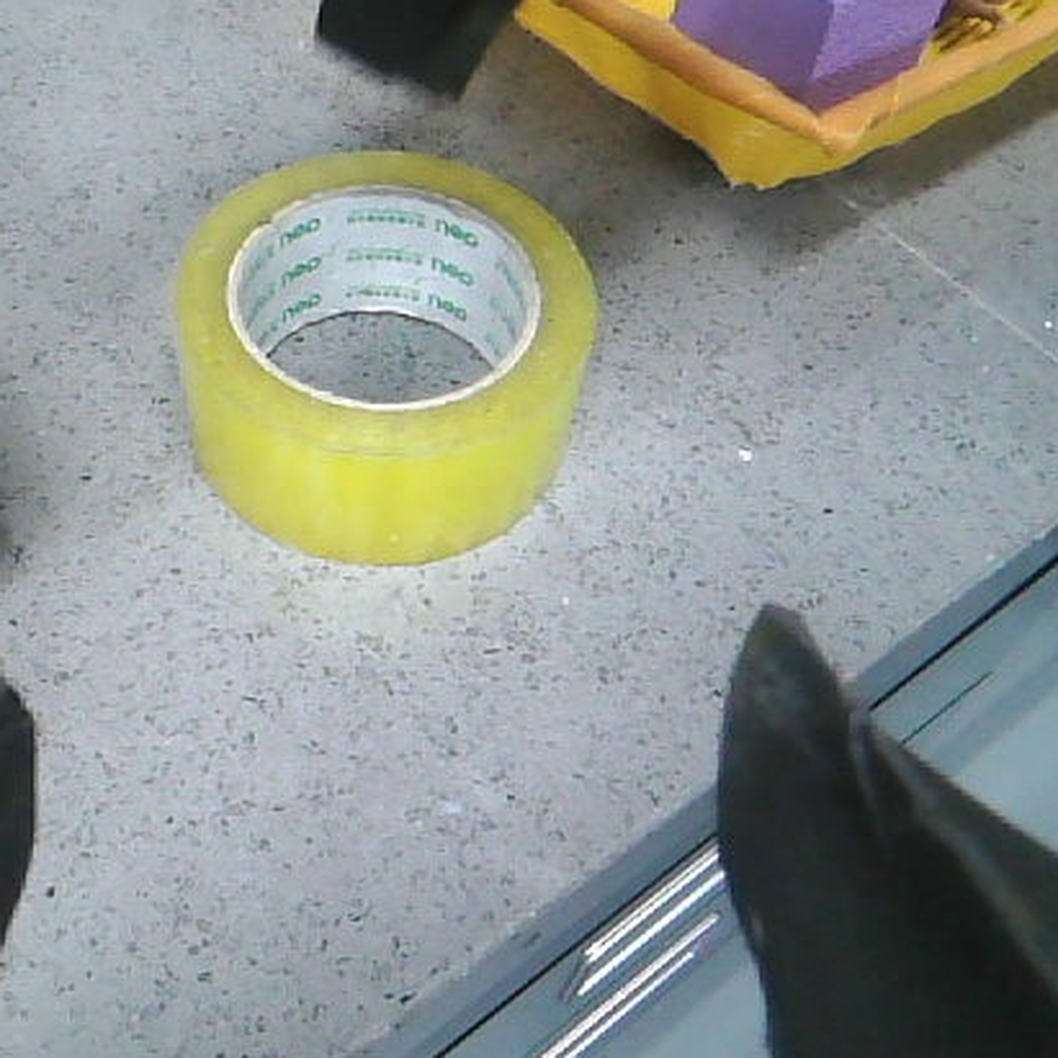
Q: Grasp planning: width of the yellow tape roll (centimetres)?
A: 10.1
